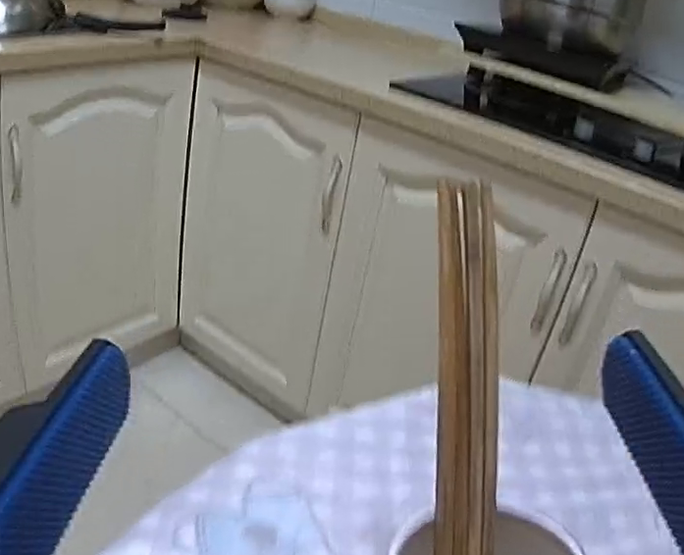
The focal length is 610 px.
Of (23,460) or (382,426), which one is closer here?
(23,460)

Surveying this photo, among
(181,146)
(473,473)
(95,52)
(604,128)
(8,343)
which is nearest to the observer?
(473,473)

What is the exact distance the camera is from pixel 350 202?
3.326ft

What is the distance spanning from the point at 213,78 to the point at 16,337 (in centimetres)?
64.4

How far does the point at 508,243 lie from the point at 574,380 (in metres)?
0.240

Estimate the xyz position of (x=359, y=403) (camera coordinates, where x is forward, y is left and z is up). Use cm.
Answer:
(116.4, -3.3, -24.7)

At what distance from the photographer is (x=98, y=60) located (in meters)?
0.941

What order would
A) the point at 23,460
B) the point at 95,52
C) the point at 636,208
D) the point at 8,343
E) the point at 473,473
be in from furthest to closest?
the point at 8,343 > the point at 95,52 > the point at 636,208 > the point at 473,473 > the point at 23,460

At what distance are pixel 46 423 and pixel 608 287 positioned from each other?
2.695 ft

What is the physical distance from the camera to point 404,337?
1.041 metres

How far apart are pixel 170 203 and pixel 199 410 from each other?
46.7 centimetres

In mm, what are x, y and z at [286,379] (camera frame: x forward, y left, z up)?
(1277, 119, -220)

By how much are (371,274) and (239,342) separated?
1.412ft

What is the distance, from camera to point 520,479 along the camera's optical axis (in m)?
0.377

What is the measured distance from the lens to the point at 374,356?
1.098 meters

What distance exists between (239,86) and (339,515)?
35.77 inches

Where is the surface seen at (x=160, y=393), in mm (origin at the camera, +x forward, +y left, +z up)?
(1350, 418, -279)

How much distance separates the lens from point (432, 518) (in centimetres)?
22.0

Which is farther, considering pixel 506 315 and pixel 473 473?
pixel 506 315

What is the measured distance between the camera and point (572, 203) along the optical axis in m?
0.786

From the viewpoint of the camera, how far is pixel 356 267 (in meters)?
1.051

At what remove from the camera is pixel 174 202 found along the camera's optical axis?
4.117 feet

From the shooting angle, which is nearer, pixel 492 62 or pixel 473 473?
pixel 473 473
